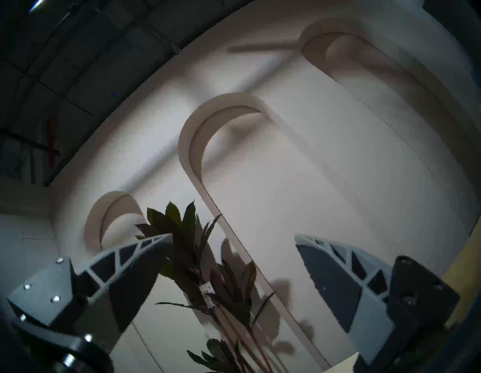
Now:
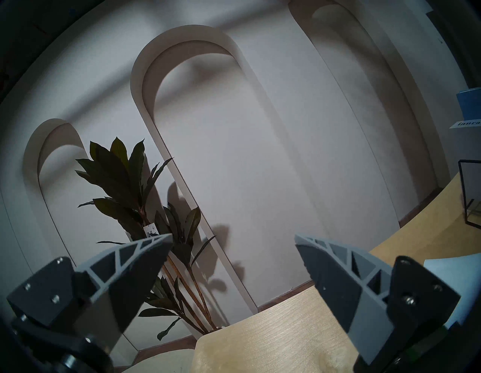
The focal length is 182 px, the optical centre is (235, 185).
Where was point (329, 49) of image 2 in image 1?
[351, 80]
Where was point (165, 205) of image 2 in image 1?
[220, 262]
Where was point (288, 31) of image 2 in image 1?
[307, 76]
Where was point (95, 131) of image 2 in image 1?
[152, 198]
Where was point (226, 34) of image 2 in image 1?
[252, 95]
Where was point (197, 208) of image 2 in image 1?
[251, 262]
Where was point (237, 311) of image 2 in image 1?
out of view
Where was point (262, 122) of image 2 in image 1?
[303, 165]
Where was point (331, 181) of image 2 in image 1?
[394, 210]
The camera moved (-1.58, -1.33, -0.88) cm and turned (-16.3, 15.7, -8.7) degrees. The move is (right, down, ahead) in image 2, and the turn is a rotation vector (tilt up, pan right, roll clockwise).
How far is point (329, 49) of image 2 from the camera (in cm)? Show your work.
In image 1: (351, 80)
Lens distortion: too large to triangulate
Estimated depth: about 133.8 cm
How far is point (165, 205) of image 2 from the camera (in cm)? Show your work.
In image 1: (220, 262)
Lens distortion: small
With the camera's turn undone = (220, 262) rotated by (16.3, -15.7, 8.7) degrees = (162, 202)
Disparity in x = 162 - 165 = -3 px, too small to triangulate
Estimated depth: about 118.7 cm
